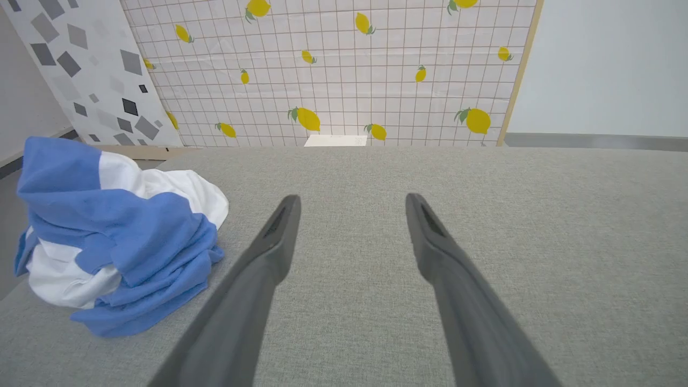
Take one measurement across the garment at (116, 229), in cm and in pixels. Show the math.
Real size ≈ 14.8 cm
Opposite edges: (91, 330), (134, 162)
Apparent size = sqrt((134 - 91)^2 + (330 - 162)^2) = 173 px
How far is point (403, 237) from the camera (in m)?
0.274
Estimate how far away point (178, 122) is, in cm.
108.0
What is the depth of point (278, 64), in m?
0.879
